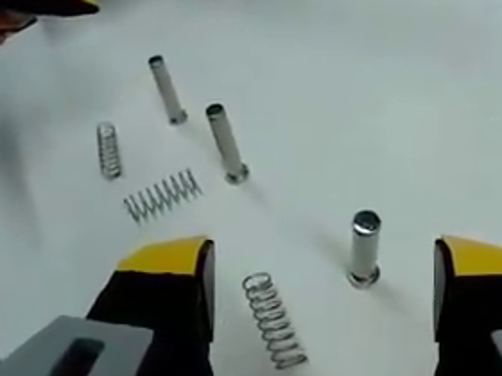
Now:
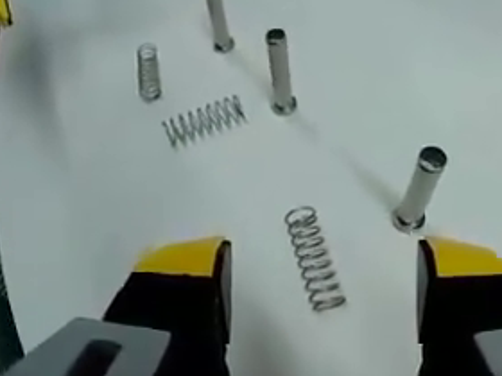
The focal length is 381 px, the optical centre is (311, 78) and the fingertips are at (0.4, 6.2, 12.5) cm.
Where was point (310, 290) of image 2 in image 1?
[271, 350]
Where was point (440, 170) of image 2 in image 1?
[376, 232]
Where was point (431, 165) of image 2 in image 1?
[366, 229]
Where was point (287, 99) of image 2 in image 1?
[238, 167]
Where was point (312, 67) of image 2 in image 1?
[262, 132]
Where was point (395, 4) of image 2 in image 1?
[342, 56]
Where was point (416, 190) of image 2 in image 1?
[360, 252]
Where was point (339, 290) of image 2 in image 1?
[300, 349]
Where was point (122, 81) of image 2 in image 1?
[85, 160]
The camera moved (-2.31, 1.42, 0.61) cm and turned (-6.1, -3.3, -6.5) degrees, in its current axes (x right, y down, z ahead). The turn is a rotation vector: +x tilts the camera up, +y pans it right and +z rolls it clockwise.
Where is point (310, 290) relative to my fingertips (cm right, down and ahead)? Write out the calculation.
In image 1: (271, 350)
Lens distortion: too large to triangulate
Depth by eye: about 15.6 cm
Right of the camera: about -0.1 cm
Down from the camera: about 9.8 cm
From the fingertips = (right, down, depth) - fingertips = (-0.1, 9.8, 15.6) - (0.4, 6.2, 12.5) = (-0.5, 3.6, 3.1) cm
Between the fingers? no
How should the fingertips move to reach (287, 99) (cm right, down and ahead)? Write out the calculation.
In image 1: (238, 167)
Lens distortion: too large to triangulate
Depth by eye: about 23.6 cm
Right of the camera = (x - centre x) * depth / focal length = (287 - 311) * 23.6 / 381 = -1.5 cm
Down from the camera = (y - centre y) * depth / focal length = (99 - 78) * 23.6 / 381 = 1.3 cm
From the fingertips = (right, down, depth) - fingertips = (-1.5, 1.3, 23.6) - (0.4, 6.2, 12.5) = (-1.9, -4.9, 11.1) cm
Between the fingers? no
